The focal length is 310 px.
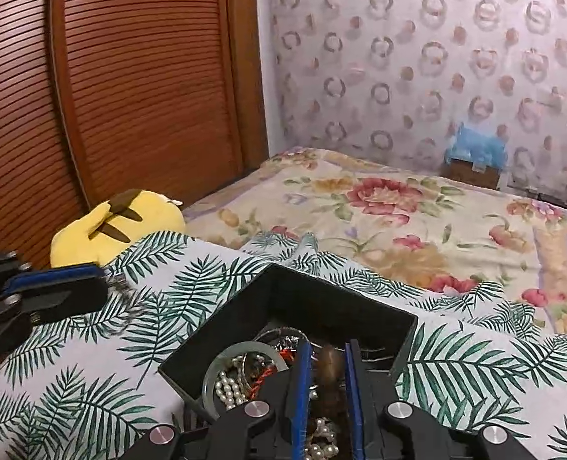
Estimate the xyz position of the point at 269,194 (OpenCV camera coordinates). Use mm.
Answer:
(-50, -128, 1108)

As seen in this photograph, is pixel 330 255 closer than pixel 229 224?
Yes

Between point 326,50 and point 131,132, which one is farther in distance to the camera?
point 326,50

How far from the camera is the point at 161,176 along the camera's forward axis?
1042mm

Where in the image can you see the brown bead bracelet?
(329, 377)

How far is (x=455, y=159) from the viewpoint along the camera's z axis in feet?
5.125

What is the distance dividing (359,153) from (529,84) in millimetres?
1250

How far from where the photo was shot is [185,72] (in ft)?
3.304

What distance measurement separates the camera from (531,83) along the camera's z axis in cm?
120.8

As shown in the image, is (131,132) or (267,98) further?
(267,98)

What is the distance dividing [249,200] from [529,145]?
64.90 inches

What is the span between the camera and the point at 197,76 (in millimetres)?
1059

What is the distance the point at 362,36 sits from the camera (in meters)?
1.646

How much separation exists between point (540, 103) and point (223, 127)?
1.734 metres

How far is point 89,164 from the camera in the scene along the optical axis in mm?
782

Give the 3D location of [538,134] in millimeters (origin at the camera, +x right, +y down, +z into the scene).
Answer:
(1459, -648, 1310)

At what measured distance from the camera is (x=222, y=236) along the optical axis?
0.890 meters

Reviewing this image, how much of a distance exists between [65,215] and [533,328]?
1.253 meters
